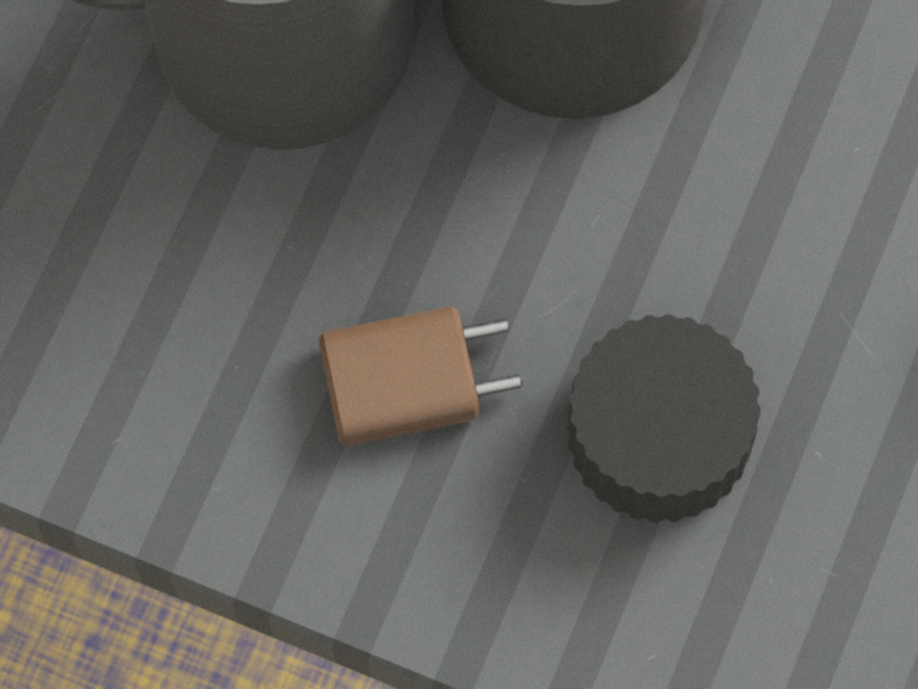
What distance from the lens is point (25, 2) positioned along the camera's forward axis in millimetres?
1012

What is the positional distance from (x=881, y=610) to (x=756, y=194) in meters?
0.143

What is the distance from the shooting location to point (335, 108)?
97.3cm

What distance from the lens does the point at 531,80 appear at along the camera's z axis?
97.3 cm

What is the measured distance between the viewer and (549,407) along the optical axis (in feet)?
3.172

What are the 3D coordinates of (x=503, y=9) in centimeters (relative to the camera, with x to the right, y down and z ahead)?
(1.4, -10.3, 93.2)

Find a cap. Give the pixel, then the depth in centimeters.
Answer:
[662,418], 93.3 centimeters

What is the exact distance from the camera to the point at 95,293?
3.216 feet

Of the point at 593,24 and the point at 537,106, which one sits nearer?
the point at 593,24

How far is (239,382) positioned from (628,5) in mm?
175

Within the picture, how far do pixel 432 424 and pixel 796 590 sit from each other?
12.5 cm

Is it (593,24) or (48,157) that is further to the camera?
(48,157)

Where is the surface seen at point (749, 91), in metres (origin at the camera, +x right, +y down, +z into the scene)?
(0.095, -0.083, 1.000)

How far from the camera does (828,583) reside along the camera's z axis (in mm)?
948

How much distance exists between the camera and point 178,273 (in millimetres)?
982

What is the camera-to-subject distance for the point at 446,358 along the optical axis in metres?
0.956

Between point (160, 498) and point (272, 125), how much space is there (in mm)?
125

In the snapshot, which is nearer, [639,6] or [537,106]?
[639,6]
